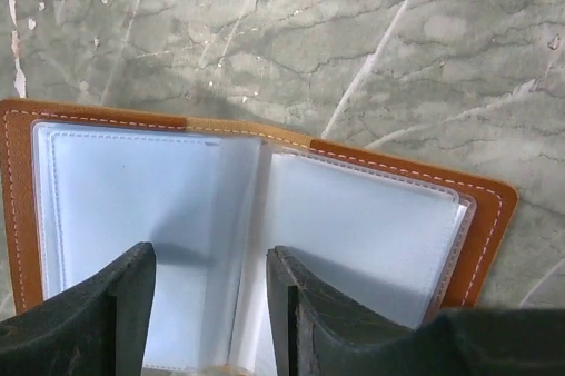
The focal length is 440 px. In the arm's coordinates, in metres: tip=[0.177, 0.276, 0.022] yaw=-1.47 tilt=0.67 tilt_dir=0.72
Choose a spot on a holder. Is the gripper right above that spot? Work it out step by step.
Holder: pixel (241, 228)
Where the gripper would land: (222, 245)
Offset right in the picture ≈ 0.005 m
Offset up in the picture ≈ 0.004 m
Picture right, in the arm's axes = (cos(yaw), sin(yaw)) = (cos(-1.47), sin(-1.47)) = (0.101, -0.995)
Picture up, in the arm's axes = (-sin(yaw), cos(yaw)) = (0.995, 0.101)
Move = offset right × picture right + offset up × picture up = 0.005 × (0.101, -0.995) + 0.004 × (0.995, 0.101) = (0.004, -0.005) m
New position = tip + move = (0.177, 0.276) + (0.004, -0.005) = (0.181, 0.271) m
Distance to move = √(0.004² + (-0.005)²) = 0.006 m
Lined up (within 0.02 m)? 0.006 < 0.02, so yes
